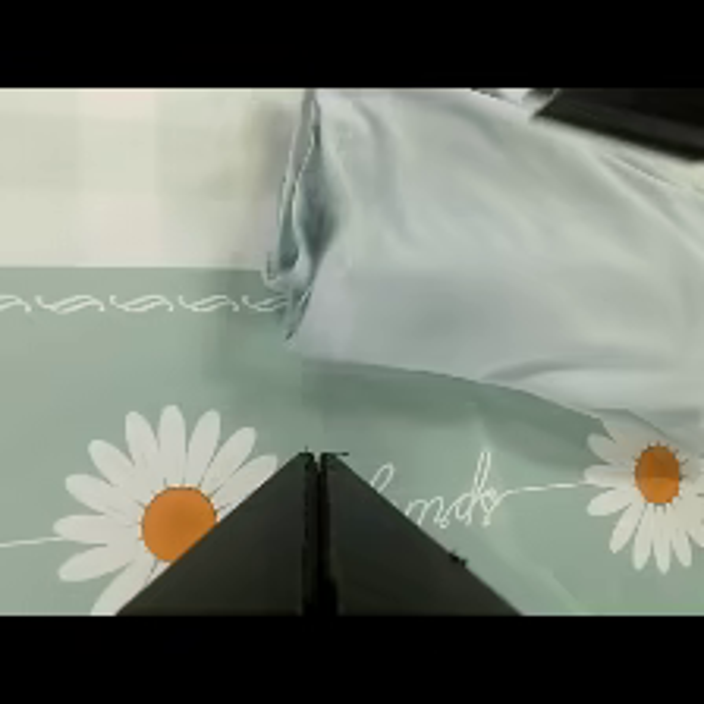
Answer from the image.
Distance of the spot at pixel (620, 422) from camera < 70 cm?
Yes
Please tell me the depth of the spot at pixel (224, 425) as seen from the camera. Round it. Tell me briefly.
The spot at pixel (224, 425) lies at roughly 39 cm from the camera.
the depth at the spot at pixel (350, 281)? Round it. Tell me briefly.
The depth of the spot at pixel (350, 281) is 43 cm.
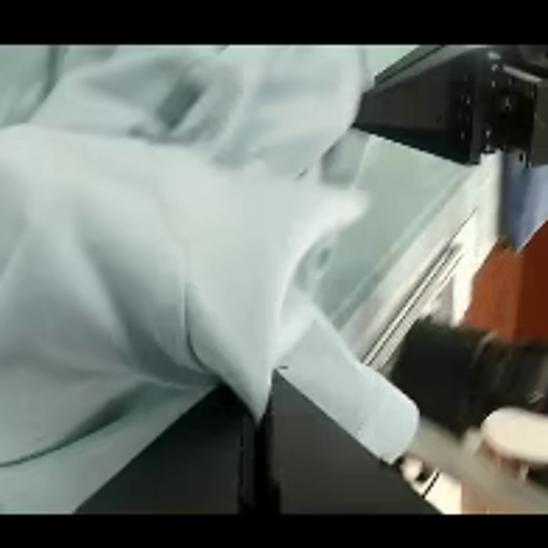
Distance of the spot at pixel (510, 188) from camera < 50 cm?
No
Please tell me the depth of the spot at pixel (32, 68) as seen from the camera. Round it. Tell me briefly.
The spot at pixel (32, 68) lies at roughly 25 cm from the camera.
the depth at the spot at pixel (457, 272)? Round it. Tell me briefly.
The depth of the spot at pixel (457, 272) is 81 cm.
